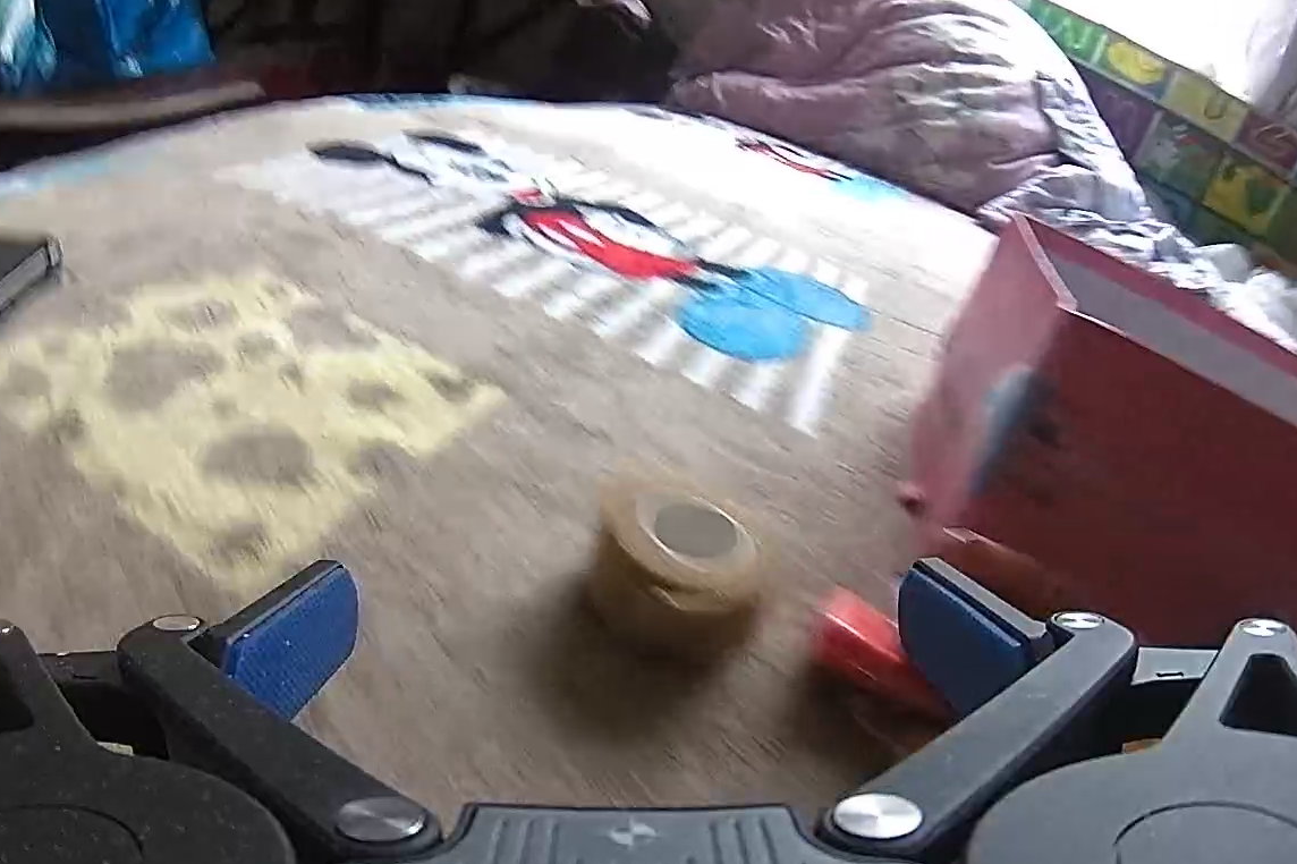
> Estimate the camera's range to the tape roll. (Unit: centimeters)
Close to 19.2 centimeters.
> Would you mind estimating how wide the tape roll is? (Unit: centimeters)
The tape roll: about 4.1 centimeters.
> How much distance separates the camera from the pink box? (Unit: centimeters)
I'd say 21.2 centimeters.
